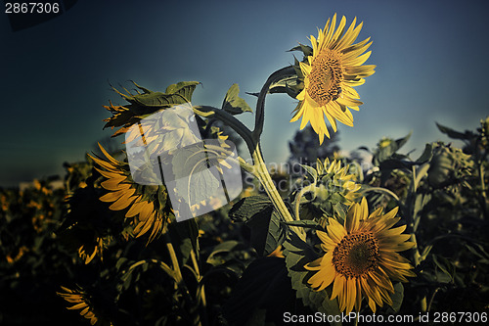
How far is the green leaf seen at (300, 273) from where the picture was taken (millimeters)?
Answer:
Close to 473 mm.
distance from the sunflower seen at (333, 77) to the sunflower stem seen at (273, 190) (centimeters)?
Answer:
approx 15.7 cm
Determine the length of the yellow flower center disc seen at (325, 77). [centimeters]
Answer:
close to 6.7 cm
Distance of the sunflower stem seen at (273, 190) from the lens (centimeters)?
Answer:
50.1 cm.
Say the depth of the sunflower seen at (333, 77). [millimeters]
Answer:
Depth: 485 mm.
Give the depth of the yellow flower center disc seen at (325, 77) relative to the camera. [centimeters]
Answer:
Approximately 47.6 cm.
